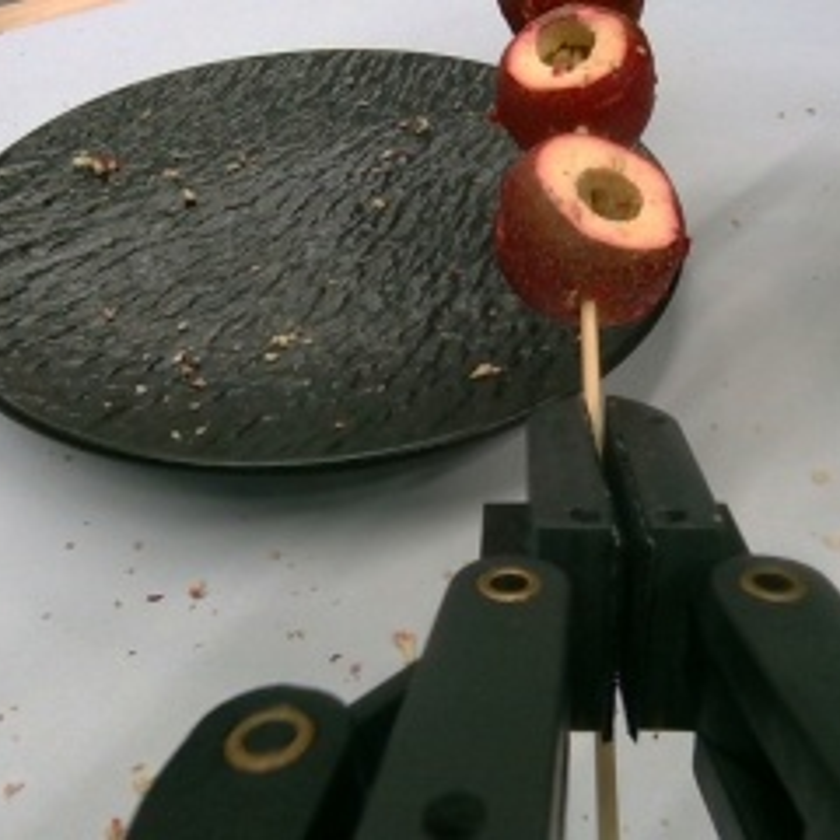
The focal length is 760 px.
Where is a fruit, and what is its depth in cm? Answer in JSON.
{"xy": [593, 236], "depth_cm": 9.4}
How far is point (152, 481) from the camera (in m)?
0.179
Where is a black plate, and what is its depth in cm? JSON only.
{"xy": [225, 306], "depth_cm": 20.7}
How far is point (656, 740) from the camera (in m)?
0.136
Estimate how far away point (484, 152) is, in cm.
26.5
